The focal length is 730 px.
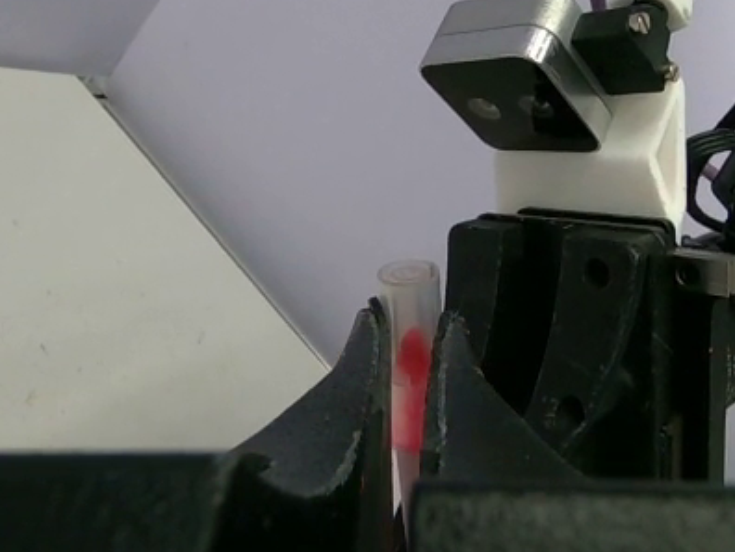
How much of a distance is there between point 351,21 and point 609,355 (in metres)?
0.69

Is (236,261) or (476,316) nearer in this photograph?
(476,316)

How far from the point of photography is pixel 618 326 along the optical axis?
16.6 centimetres

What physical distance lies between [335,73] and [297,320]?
0.949 ft

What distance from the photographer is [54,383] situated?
563 millimetres

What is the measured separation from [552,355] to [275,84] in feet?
2.37

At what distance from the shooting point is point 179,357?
66.6 centimetres

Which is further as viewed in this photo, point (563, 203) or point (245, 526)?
point (563, 203)

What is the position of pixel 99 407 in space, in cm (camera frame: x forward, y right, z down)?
(57.4, -19.9, 9.8)

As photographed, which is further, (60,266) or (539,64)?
(60,266)

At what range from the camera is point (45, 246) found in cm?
65.4

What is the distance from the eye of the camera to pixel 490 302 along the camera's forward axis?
0.19m

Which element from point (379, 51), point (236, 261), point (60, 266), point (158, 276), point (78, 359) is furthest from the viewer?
point (236, 261)

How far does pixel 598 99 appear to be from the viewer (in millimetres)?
186

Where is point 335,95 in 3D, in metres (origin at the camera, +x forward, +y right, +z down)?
(0.812, -0.035, -0.201)

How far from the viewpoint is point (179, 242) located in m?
0.79

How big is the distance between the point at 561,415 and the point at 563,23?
96mm

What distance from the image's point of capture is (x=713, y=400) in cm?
18.1

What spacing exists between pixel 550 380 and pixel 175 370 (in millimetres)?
525

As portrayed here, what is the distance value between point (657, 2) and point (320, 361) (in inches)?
26.05

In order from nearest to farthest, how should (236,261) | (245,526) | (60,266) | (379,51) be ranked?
(245,526) → (60,266) → (379,51) → (236,261)

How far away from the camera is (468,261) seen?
0.20 m

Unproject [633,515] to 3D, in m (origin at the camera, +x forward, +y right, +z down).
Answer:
(0.032, 0.012, 0.011)
